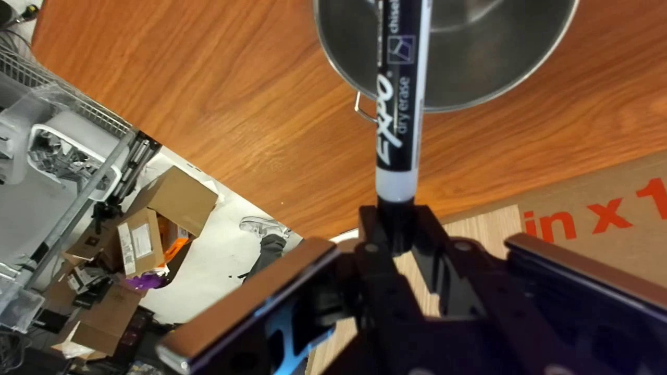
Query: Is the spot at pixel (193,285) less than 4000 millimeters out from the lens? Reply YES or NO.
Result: YES
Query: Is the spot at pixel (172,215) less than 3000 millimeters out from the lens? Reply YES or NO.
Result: YES
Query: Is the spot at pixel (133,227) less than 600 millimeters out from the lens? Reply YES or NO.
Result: NO
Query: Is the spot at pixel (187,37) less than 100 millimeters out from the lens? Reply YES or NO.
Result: NO
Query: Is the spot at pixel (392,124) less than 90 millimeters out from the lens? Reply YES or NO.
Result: NO
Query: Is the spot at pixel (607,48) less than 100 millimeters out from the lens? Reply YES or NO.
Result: NO
